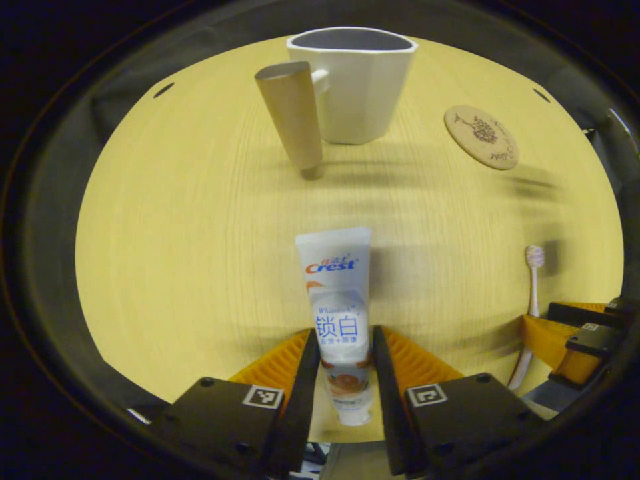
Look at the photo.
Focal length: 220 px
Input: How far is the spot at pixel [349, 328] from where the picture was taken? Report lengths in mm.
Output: 109 millimeters
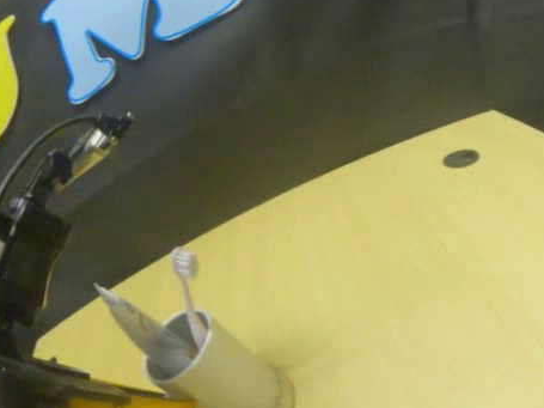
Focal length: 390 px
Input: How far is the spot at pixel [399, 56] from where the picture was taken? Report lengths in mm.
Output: 558 millimeters
